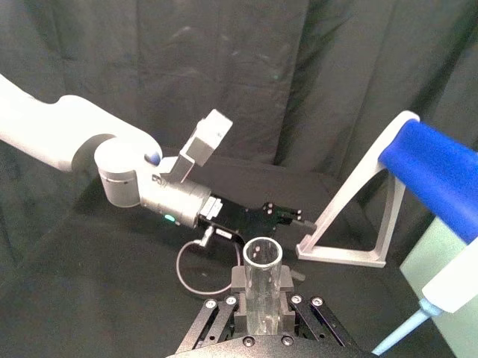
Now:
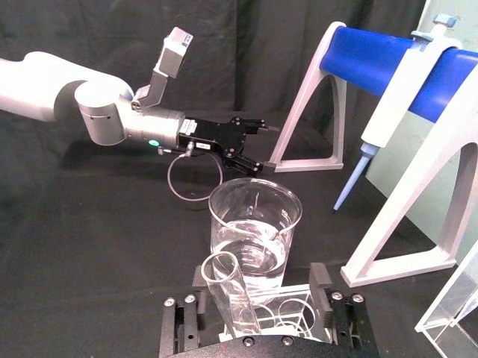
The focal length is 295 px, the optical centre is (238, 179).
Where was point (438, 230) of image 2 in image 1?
out of view
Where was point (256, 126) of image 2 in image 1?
[290, 217]
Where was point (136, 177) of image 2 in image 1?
[148, 237]
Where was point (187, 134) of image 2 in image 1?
[208, 218]
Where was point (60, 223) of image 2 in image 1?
[50, 287]
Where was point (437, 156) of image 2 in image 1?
out of view
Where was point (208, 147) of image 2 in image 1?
[229, 236]
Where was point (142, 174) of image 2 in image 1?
[156, 234]
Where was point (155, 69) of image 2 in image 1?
[182, 153]
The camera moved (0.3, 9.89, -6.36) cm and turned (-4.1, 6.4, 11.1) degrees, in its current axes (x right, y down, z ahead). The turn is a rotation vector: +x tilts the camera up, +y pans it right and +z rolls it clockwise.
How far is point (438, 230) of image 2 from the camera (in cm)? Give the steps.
In image 1: out of view, so can't triangulate
Depth ~ 80.8 cm
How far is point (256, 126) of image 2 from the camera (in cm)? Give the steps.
In image 1: (290, 217)
Lens distortion: small
With the camera's turn undone = (290, 217) rotated by (4.1, -6.4, -11.1) degrees = (261, 188)
Parallax in y = 188 - 126 = 62 px
Pixels from centre = 188 - 179 = 9 px
Depth = (focal length * move down - pixels from centre * move ahead) / parallax = (295 * 9.89 - 9 * (-6.36)) / 62 = (2917.55 - (-57.24)) / 62 = 2974.79 / 62 = 48.0 cm
